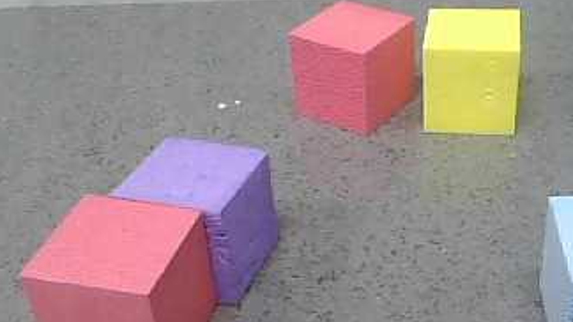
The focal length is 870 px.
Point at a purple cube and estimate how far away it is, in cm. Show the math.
Pixel: (216, 179)
Endpoints: (160, 145), (268, 253)
Size in the image = √((268 − 160)² + (253 − 145)²) = 153 px
Physical size ≈ 8.0 cm
Depth = focal length × physical size ÷ size in the image = 870 × 8.0 ÷ 153 = 45.5 cm
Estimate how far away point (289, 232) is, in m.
0.492
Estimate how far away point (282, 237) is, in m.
0.488
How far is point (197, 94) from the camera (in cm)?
62.6
